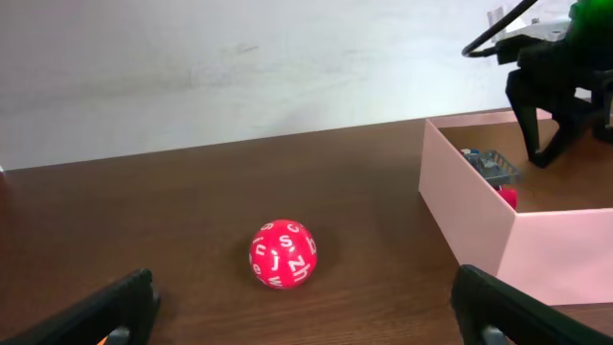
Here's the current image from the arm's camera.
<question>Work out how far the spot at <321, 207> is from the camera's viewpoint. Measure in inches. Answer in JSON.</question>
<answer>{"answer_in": 16.2}</answer>
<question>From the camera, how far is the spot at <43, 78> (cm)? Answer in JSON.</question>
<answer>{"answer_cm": 54.0}</answer>
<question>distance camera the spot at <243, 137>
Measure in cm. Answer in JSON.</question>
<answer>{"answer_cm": 62.9}</answer>
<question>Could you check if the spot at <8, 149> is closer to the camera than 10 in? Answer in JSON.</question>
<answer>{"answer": false}</answer>
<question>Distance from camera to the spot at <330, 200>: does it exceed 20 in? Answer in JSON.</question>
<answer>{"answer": false}</answer>
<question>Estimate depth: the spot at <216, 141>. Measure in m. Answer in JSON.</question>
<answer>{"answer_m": 0.629}</answer>
